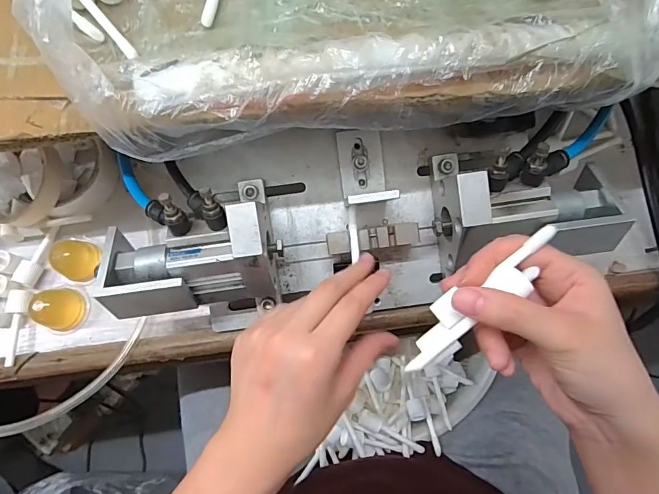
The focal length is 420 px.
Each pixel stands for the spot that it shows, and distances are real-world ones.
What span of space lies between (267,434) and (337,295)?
0.088 metres

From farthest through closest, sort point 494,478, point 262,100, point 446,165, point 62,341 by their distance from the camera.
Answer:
point 494,478 > point 62,341 > point 446,165 > point 262,100

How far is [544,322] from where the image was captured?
21.2cm

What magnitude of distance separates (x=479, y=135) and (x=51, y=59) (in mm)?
296

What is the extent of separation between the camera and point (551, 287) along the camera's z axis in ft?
0.790

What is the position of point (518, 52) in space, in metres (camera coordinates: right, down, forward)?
(0.110, -0.113, 0.244)

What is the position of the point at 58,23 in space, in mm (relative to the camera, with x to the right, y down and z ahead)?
(-143, -118, 220)

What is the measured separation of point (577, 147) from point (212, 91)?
24.9 centimetres

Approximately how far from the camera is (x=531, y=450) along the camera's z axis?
1.478ft

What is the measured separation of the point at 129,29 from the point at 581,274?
31.6 cm

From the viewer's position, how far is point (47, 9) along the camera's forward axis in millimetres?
212

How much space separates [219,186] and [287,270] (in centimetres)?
9.0

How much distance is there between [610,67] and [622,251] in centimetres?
20.4

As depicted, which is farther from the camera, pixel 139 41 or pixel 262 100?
pixel 139 41

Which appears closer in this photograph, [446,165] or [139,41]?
[139,41]

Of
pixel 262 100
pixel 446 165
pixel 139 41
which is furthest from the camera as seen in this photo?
pixel 446 165

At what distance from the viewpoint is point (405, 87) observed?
24.5 cm

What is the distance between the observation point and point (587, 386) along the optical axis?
8.48 inches

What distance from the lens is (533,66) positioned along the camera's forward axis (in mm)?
245

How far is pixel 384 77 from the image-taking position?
0.240 meters

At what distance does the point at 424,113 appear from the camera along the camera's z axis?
0.266 m

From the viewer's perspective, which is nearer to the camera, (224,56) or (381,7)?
(224,56)

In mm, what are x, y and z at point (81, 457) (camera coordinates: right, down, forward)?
(-602, 512, 1017)
